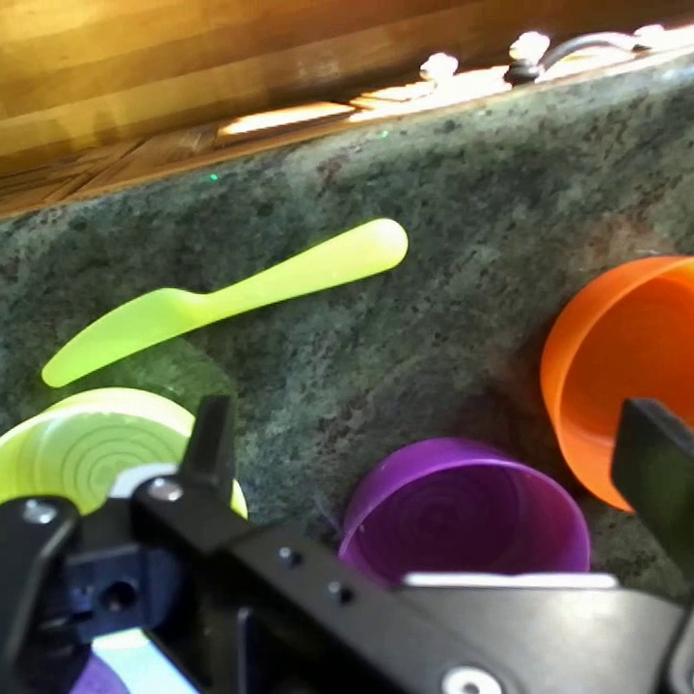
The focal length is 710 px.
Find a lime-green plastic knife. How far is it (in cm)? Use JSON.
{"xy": [363, 252], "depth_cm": 30.9}
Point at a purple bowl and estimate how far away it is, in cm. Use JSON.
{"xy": [458, 509], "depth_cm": 36.5}
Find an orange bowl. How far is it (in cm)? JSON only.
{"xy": [693, 331], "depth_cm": 34.0}
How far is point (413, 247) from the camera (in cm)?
31.7
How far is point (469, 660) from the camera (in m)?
0.071
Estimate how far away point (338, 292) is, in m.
0.321
